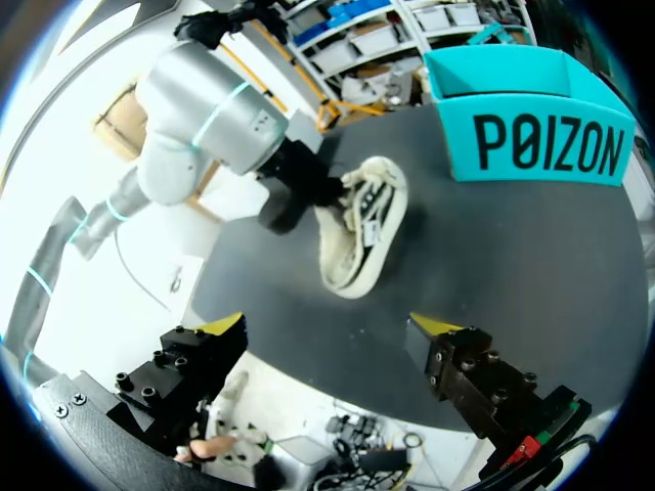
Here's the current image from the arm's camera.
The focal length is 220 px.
Depth of the point at (422, 413) from the viewer?
a: 0.184 meters
b: 0.323 meters

a

Roughly how far is the point at (470, 292) from the point at (432, 76) in the actual scene?
a: 0.363 meters
b: 0.742 meters
c: 1.515 meters

a

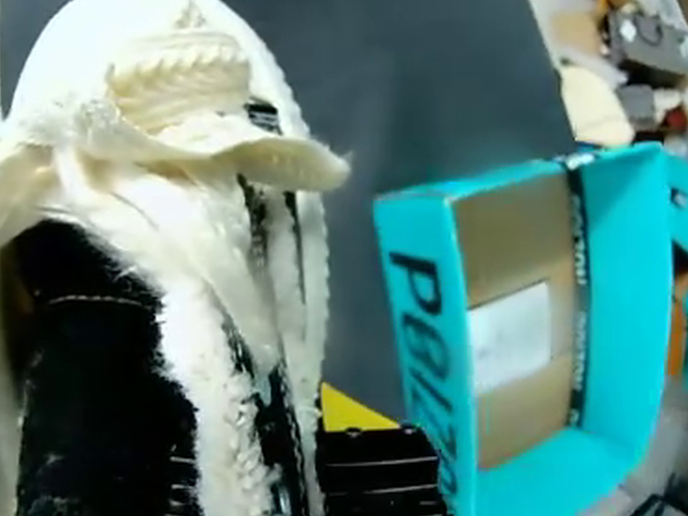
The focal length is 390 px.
Depth of the point at (592, 65) from the viewer?
a: 1.280 meters
b: 1.826 meters

a

Roughly how far is the point at (570, 335) from the point at (588, 492) in the actual scene?
a: 0.219 meters
b: 0.358 meters

a

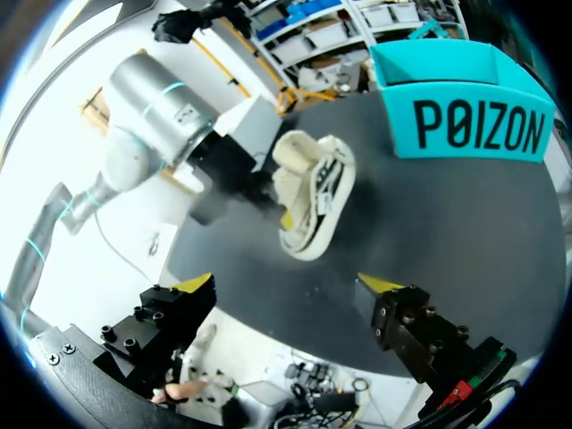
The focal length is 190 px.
Depth of the point at (238, 131) from the viewer?
a: 0.929 meters
b: 0.492 meters

b

Roughly how far is the point at (322, 129) from the point at (299, 49) in the actual scene?
a: 4.381 meters
b: 0.942 meters
c: 2.032 meters

c

